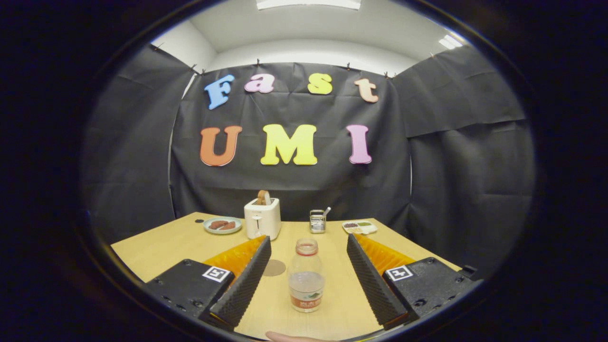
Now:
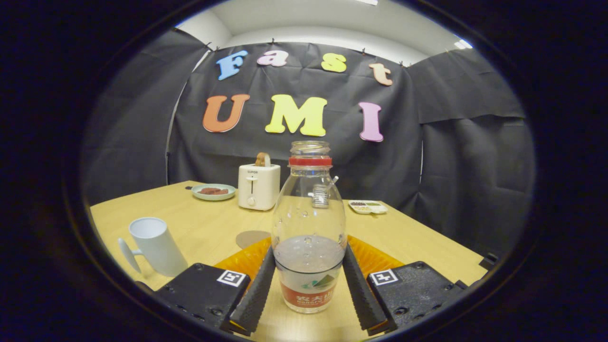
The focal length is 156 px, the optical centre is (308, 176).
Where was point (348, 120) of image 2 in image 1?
[337, 145]
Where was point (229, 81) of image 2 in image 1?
[220, 111]
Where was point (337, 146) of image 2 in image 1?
[328, 173]
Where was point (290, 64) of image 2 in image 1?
[278, 89]
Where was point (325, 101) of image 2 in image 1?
[314, 128]
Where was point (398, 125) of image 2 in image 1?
[385, 143]
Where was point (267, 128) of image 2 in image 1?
[262, 160]
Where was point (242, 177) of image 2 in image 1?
[247, 216]
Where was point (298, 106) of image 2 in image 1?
[289, 136]
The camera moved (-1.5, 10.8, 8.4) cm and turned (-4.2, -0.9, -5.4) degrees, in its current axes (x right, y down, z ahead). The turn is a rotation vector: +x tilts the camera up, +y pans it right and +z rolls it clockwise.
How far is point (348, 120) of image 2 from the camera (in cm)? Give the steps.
Match in image 1: (337, 145)
Lens distortion: too large to triangulate
Depth by eye ≈ 84.6 cm
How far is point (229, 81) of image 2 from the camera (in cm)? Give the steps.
Match in image 1: (220, 111)
Lens distortion: too large to triangulate
Depth by eye ≈ 81.1 cm
